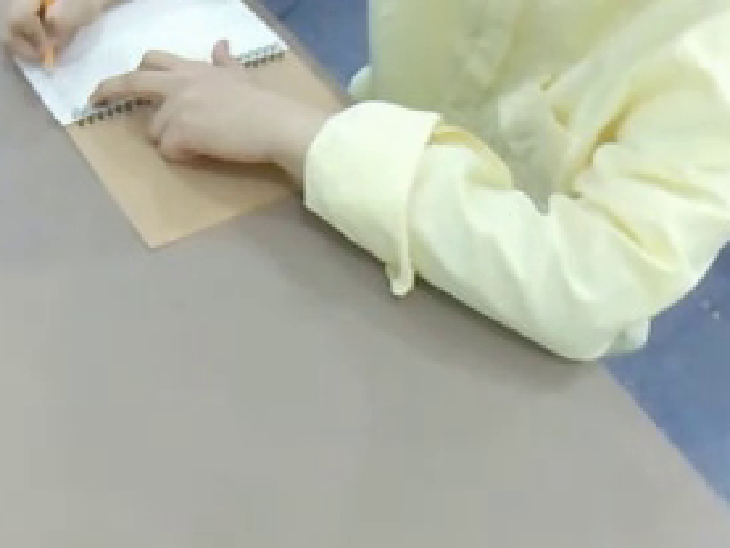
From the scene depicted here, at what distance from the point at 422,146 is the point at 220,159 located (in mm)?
163

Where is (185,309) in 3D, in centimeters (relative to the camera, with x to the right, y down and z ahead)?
(-11.7, 2.3, 61.9)

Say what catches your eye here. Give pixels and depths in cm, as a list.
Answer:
- tan cover [185, 175]: 69.4 cm

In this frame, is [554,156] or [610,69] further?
[554,156]

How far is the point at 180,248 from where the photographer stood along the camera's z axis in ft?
2.131

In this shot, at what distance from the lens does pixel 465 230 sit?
2.016 ft

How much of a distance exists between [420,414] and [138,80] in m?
0.332

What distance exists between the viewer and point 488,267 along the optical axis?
61.1 cm

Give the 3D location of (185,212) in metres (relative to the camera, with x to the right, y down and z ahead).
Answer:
(-0.127, -0.045, 0.670)

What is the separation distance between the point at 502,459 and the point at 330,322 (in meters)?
0.144

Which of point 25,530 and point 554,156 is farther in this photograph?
point 554,156

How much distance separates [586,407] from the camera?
62.7 centimetres

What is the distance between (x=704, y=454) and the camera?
171.5 centimetres

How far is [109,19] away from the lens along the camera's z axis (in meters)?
0.794

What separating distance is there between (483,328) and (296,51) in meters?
0.309

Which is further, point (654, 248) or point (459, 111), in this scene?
point (459, 111)

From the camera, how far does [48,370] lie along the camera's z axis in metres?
0.572

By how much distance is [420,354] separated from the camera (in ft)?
2.063
